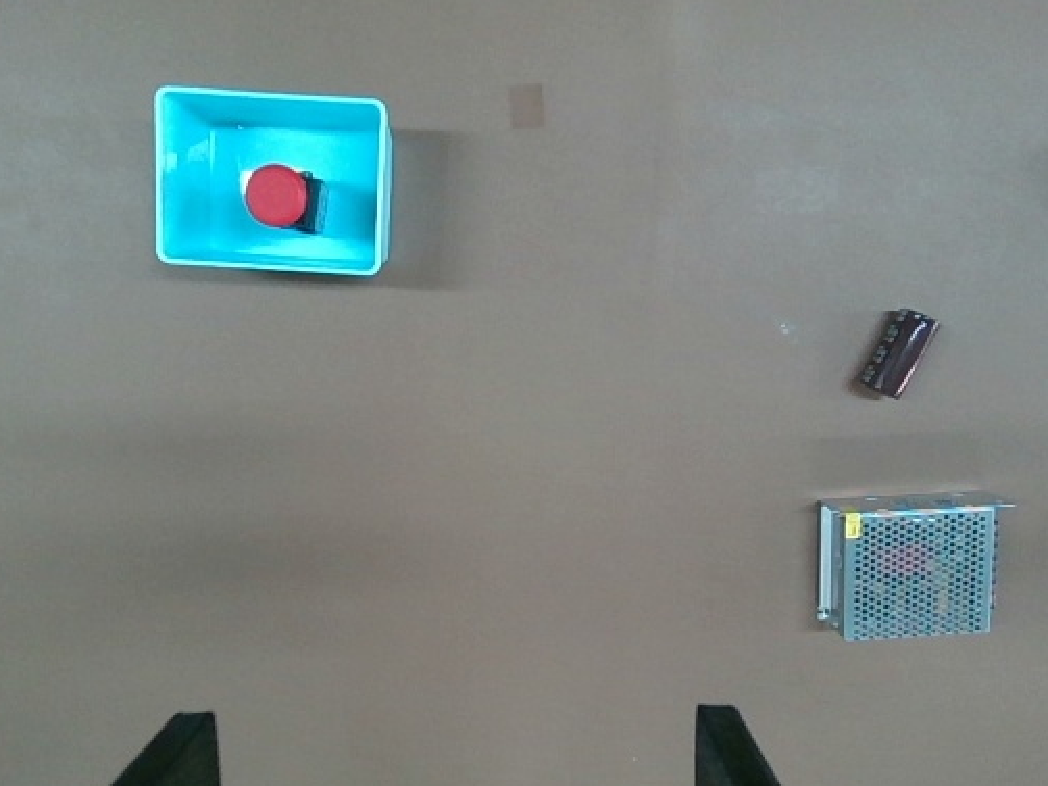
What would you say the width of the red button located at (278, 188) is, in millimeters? 37
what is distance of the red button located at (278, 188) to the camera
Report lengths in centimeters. 49.7
